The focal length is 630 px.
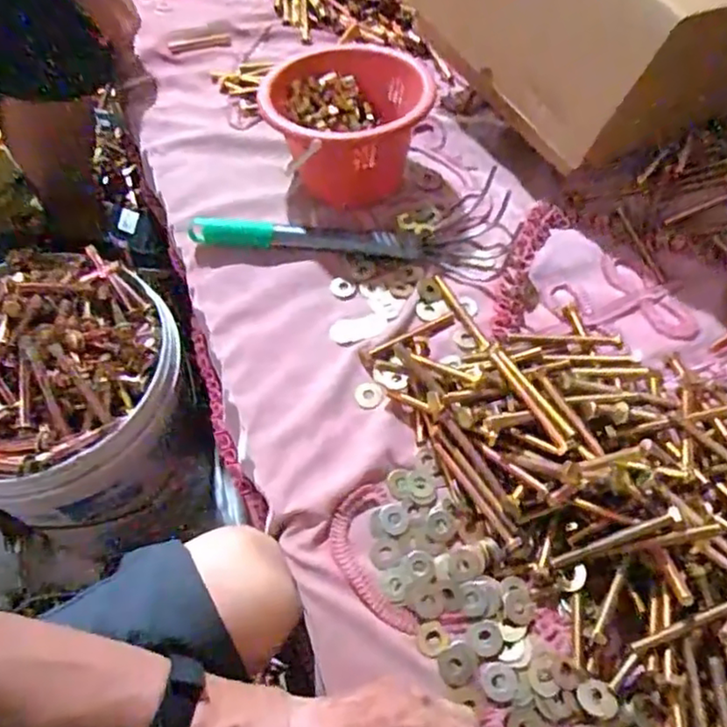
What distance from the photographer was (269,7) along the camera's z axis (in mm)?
904

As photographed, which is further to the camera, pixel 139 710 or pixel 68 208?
pixel 68 208

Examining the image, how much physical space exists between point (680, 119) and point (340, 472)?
0.498m

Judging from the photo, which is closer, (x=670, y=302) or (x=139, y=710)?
(x=139, y=710)

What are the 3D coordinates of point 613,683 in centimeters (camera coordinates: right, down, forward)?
(18.1, 23.2, 45.6)

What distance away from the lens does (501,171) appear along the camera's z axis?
725mm

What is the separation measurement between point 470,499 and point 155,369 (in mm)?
397

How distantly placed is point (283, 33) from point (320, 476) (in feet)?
2.139

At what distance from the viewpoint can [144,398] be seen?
0.702 m

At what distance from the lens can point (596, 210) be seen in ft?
2.322

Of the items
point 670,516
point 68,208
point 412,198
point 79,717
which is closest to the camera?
point 79,717

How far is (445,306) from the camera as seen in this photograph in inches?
25.04

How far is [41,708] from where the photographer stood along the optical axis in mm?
353

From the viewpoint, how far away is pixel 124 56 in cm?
80.9

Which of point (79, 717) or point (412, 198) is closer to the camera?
point (79, 717)

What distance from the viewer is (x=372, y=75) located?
27.62 inches

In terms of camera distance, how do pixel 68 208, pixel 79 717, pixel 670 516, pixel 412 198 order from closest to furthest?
1. pixel 79 717
2. pixel 670 516
3. pixel 412 198
4. pixel 68 208

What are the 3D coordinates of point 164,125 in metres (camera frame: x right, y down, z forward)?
(-0.247, -0.294, 0.779)

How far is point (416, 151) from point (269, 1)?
37.1cm

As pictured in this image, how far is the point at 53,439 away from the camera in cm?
65.9

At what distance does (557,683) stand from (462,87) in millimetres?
721

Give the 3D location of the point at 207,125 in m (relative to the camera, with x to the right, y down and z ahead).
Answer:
(-0.192, -0.293, 0.774)

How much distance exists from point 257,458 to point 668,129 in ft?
1.754
